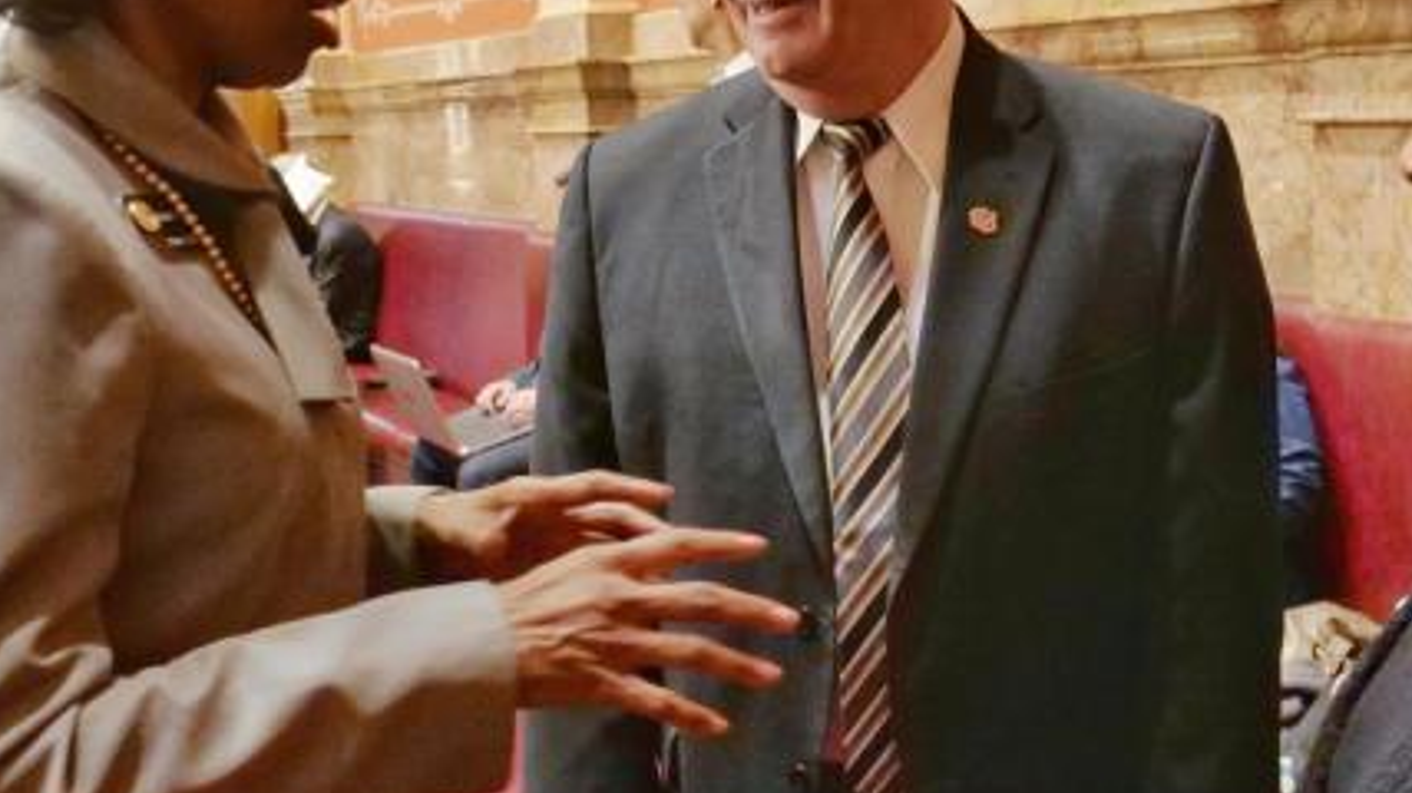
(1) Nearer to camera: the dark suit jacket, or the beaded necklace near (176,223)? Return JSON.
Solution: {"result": "beaded necklace"}
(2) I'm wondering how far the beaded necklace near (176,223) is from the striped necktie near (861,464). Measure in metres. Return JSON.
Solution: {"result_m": 0.55}
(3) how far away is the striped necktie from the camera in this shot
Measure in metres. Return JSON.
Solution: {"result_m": 2.01}
